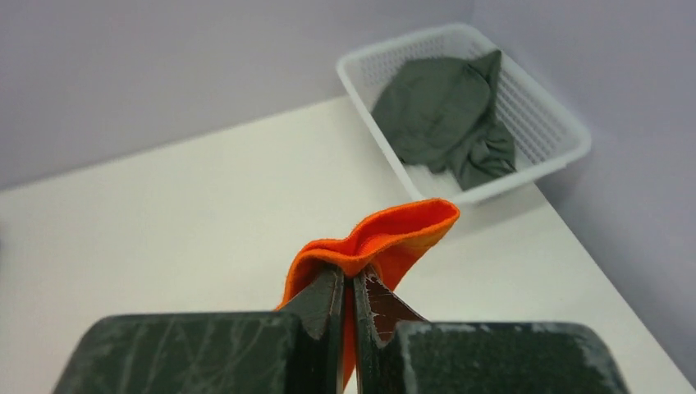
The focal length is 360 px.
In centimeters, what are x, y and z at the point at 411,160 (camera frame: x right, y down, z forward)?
(9.3, -6.8, 58.7)

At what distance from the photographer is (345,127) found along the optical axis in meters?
0.655

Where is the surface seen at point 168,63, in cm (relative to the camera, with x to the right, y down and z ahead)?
(-29.5, -21.9, 55.9)

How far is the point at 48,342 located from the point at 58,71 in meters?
0.388

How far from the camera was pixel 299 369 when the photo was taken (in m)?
0.038

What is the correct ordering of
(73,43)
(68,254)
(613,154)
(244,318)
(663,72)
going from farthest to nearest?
1. (68,254)
2. (73,43)
3. (613,154)
4. (663,72)
5. (244,318)

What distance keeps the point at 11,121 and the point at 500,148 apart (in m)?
0.782

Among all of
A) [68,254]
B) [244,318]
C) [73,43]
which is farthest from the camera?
[68,254]

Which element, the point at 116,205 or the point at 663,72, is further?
the point at 116,205

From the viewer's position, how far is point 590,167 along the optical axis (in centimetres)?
48.5

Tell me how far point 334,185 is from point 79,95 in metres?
0.427

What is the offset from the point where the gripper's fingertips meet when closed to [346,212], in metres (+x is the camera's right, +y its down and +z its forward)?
(-0.011, -0.010, 0.407)

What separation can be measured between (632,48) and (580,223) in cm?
25.2

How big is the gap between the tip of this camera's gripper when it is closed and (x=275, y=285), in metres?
0.379

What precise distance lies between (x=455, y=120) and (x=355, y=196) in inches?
8.24

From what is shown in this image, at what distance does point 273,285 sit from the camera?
50.0 centimetres

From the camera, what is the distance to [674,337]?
433 millimetres

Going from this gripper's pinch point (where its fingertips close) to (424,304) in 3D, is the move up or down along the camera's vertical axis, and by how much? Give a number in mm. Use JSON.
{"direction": "down", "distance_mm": 108}

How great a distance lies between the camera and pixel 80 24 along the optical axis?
485 millimetres

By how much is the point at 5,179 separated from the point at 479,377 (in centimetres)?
87.9

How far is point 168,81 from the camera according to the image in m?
0.582

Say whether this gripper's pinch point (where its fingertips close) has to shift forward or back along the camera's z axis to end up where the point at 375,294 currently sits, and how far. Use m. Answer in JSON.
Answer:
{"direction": "back", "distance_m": 0.052}

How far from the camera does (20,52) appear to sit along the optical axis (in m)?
0.491

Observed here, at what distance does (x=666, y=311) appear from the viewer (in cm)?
43.3

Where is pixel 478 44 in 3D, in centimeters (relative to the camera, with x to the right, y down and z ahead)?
(21.5, -27.2, 61.3)

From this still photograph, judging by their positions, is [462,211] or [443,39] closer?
[462,211]

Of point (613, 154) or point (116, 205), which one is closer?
point (613, 154)
